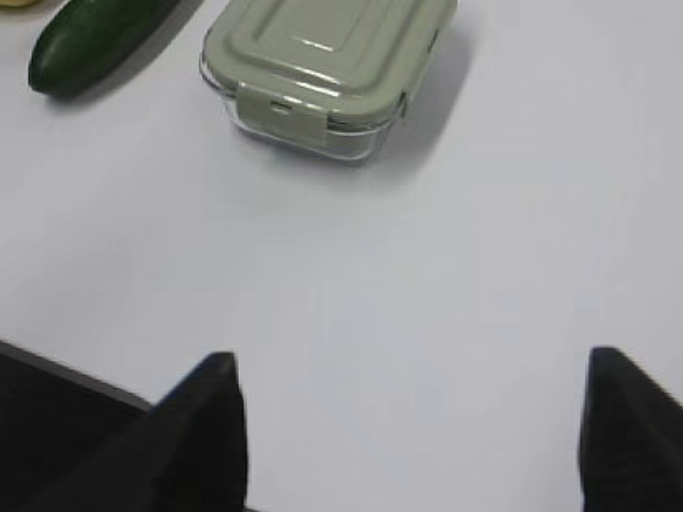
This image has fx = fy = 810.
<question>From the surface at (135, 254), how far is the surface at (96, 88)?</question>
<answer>Around 11.4 centimetres</answer>
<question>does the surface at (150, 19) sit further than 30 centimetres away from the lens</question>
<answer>Yes</answer>
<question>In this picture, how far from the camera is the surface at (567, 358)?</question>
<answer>Around 37.0 centimetres</answer>
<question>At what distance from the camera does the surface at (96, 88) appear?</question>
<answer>Around 45.7 centimetres</answer>
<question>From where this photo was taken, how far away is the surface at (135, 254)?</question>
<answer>Around 39.7 centimetres</answer>
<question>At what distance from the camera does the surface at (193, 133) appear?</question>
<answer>Around 44.0 centimetres</answer>
